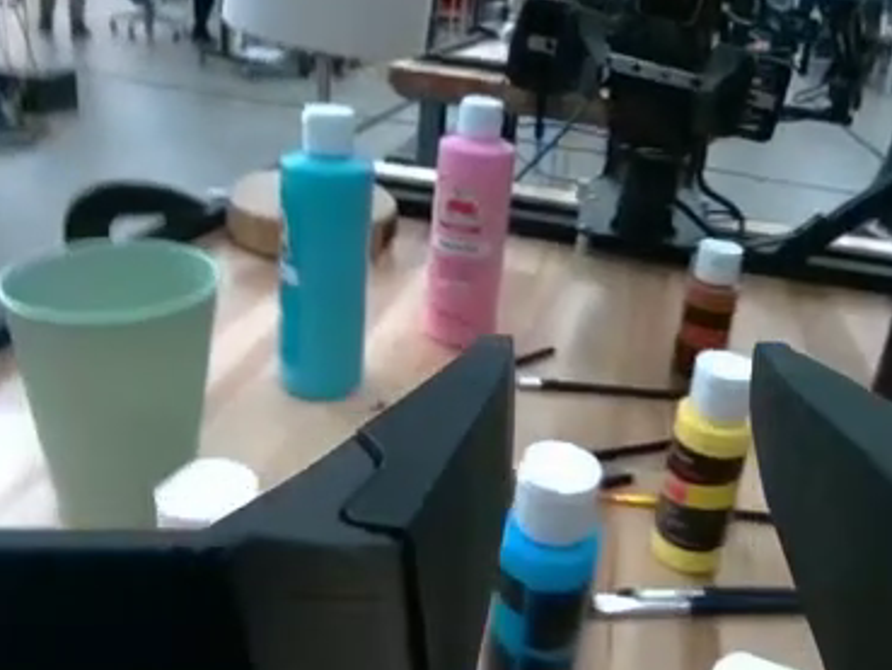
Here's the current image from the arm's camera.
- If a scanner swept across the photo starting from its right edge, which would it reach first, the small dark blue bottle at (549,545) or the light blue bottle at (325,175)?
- The small dark blue bottle
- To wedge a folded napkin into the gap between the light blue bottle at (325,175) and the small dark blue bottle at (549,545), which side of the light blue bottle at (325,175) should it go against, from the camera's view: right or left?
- Right
